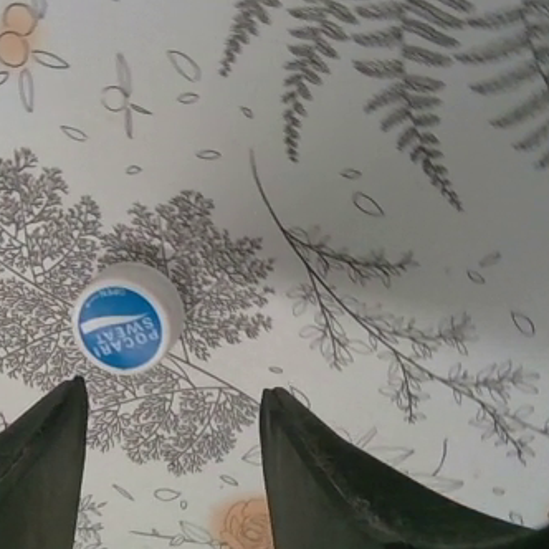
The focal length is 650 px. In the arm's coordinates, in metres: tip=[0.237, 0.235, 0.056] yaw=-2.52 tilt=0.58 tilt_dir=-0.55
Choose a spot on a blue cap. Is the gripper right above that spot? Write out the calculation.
Blue cap: at (128, 323)
Going straight down, the gripper lands at: (213, 331)
Error right in the image ≈ -0.020 m
Error up in the image ≈ 0.006 m
Image right, in the arm's axes = (cos(yaw), sin(yaw)) = (cos(-2.52), sin(-2.52)) = (-0.813, -0.582)
Image up, in the arm's axes = (-sin(yaw), cos(yaw)) = (0.582, -0.813)
Move = error right * image right + error up * image up = -0.020 * (-0.813, -0.582) + 0.006 * (0.582, -0.813) = (0.020, 0.007) m
Goal = tip + move = (0.237, 0.235) + (0.020, 0.007) = (0.257, 0.242) m
Length of the move = sqrt(0.020^2 + 0.007^2) = 0.021 m
Lined up (within 0.02 m)? 0.021 >= 0.02, so no
